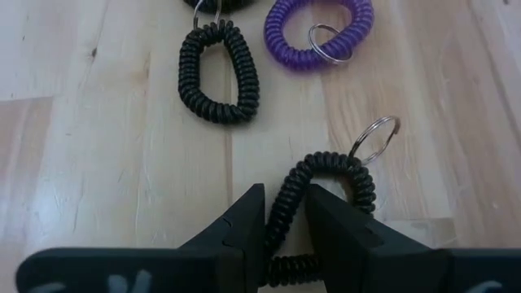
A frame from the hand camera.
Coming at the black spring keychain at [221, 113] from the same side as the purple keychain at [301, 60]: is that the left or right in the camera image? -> Right.
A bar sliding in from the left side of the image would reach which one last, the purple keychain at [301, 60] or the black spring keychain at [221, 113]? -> The purple keychain.
